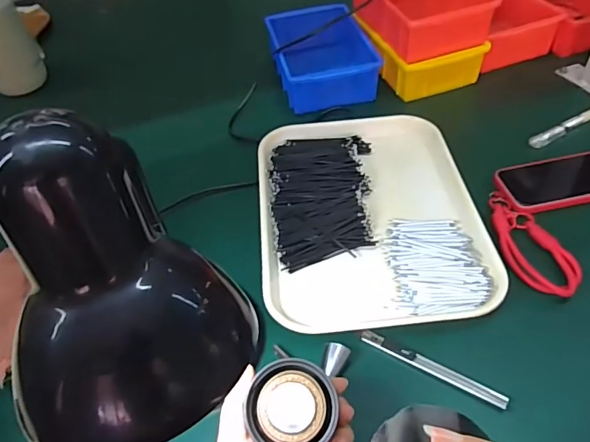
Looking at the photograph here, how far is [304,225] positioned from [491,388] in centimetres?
23.4

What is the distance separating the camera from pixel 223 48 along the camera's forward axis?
1.17 m

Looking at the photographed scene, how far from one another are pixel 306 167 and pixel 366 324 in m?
0.21

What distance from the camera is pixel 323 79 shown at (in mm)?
645

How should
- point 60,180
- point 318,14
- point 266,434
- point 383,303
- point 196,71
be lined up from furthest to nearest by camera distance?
1. point 196,71
2. point 318,14
3. point 383,303
4. point 266,434
5. point 60,180

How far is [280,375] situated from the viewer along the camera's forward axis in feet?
1.08

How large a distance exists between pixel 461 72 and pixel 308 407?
522 millimetres

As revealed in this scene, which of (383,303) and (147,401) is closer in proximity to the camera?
(147,401)

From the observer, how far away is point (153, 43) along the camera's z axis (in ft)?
3.54

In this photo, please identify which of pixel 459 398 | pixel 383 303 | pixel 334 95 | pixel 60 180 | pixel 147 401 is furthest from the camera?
pixel 334 95

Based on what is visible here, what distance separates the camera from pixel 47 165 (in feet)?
0.56

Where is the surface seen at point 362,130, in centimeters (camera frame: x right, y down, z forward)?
(8.7, -11.7, 61.2)

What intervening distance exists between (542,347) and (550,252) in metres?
0.11

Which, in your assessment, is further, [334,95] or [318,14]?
[318,14]

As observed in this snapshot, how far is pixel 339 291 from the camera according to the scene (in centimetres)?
46.8

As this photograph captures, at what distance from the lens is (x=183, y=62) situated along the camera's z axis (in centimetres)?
113.3

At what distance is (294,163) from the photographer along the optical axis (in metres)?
0.57

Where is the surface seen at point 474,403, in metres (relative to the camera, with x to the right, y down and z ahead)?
(0.144, 0.147, 0.382)

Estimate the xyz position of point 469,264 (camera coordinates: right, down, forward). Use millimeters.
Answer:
(171, 43, 465)

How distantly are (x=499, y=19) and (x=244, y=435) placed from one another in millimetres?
745

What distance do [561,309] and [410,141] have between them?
0.27 metres

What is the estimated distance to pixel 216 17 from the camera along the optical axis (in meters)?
1.14

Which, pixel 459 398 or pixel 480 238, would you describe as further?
pixel 480 238
